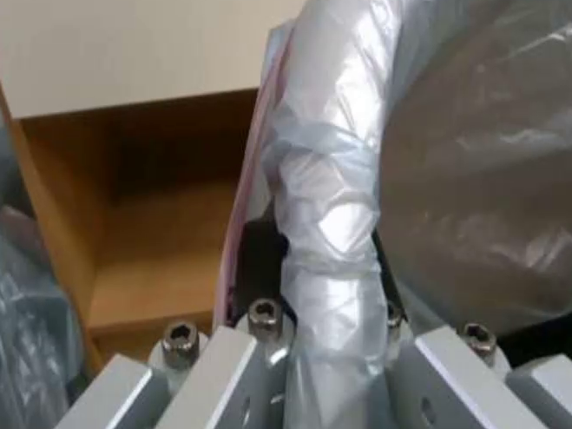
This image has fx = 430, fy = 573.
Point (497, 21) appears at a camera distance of 147 mm.
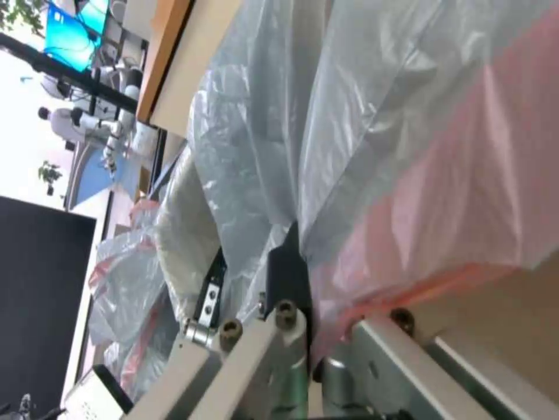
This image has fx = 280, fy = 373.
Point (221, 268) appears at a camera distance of 249 mm.
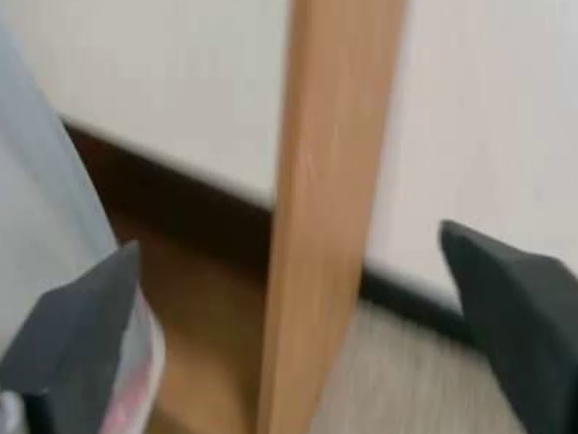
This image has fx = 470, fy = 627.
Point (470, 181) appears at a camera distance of 664 mm.
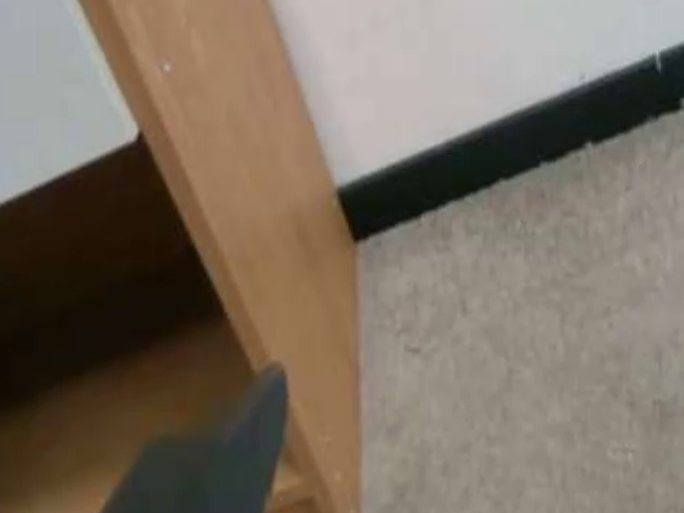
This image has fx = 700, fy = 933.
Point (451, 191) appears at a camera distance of 793 mm.
